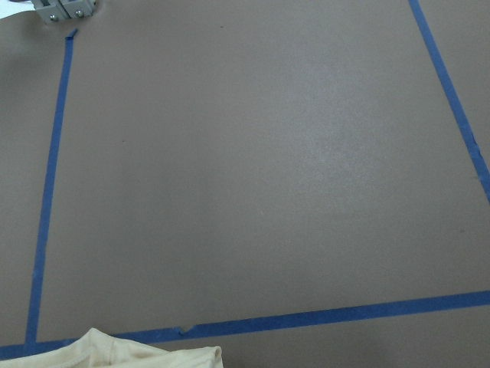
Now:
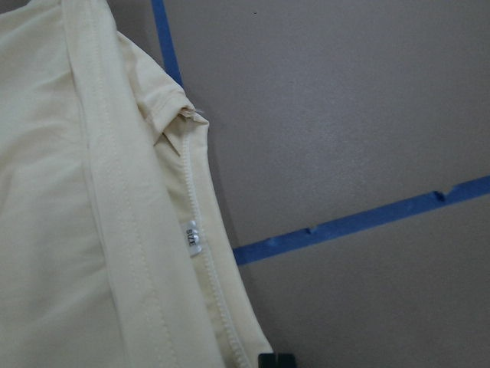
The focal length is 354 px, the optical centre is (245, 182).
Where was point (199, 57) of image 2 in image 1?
[72, 175]
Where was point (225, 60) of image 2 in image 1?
[89, 182]
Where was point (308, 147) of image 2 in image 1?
[116, 271]
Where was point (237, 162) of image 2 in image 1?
[67, 273]
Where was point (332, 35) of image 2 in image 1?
[170, 174]
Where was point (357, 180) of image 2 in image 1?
[136, 306]
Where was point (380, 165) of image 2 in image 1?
[155, 297]
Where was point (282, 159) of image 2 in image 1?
[96, 277]
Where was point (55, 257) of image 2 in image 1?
out of view
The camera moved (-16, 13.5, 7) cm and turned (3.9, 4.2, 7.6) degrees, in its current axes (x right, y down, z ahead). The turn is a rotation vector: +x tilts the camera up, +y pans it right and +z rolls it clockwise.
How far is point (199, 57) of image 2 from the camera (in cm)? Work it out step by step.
Match in image 1: (72, 175)
Lens distortion: small
Without the rotation = (72, 175) rotated by (-3.9, -4.2, -7.6) degrees = (40, 225)
Disparity in y = 225 - 57 = 168 px
Pixels from centre = 225 - 182 = 43 px
Depth = (focal length · move down - pixels from centre · move ahead) / disparity = (354 · 13.5 - 43 · 7) / 168 = (4779 - 301) / 168 = 4478 / 168 = 26.7 cm
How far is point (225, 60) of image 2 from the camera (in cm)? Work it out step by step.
Match in image 1: (89, 182)
Lens distortion: small
Without the rotation = (89, 182) rotated by (-3.9, -4.2, -7.6) degrees = (59, 230)
Disparity in y = 230 - 60 = 170 px
Pixels from centre = 230 - 182 = 48 px
Depth = (focal length · move down - pixels from centre · move ahead) / disparity = (354 · 13.5 - 48 · 7) / 170 = (4779 - 336) / 170 = 4443 / 170 = 26.1 cm
